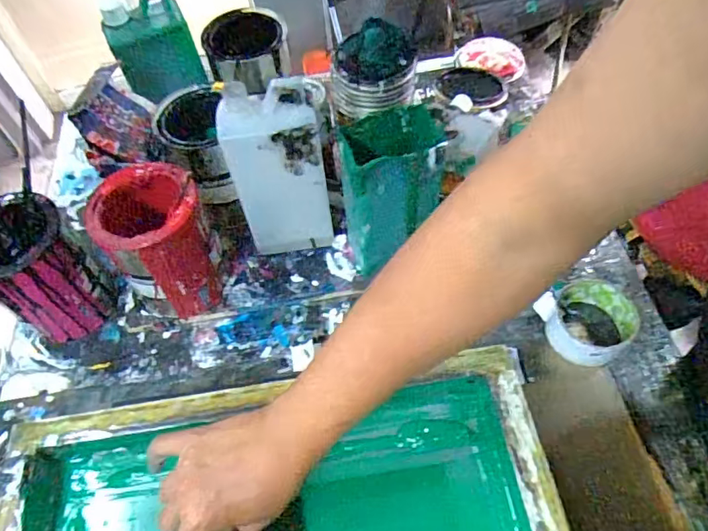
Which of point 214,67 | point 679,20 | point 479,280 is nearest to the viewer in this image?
point 679,20

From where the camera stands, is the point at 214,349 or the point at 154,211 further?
the point at 214,349

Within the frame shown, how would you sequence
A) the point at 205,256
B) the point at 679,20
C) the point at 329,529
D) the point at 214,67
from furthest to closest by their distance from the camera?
the point at 214,67, the point at 205,256, the point at 329,529, the point at 679,20

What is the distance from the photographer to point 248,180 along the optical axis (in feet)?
1.77

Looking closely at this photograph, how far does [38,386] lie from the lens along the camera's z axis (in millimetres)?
583

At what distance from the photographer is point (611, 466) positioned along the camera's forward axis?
1.715 ft

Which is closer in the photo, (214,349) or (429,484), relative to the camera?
(429,484)

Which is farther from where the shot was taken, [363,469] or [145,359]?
[145,359]

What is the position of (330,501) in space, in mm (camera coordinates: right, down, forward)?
(-23, 227, 499)

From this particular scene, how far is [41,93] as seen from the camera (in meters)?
2.08

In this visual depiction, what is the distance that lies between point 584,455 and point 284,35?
0.60 metres

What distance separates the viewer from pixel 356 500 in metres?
0.50

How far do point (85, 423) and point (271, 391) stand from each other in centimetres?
18.5

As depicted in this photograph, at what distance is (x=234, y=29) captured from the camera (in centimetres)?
65.6

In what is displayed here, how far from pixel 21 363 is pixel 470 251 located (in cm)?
54.6

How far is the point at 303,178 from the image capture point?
1.785ft

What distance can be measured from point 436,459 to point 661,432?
229 millimetres

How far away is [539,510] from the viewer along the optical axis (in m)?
0.45

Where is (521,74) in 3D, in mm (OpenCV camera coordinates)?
(257, -294, 800)

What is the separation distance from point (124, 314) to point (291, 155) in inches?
11.42

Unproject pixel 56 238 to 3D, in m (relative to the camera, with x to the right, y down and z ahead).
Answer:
(-0.326, -0.029, 0.570)

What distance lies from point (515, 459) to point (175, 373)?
36.8cm

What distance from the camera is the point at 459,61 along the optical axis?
0.84m
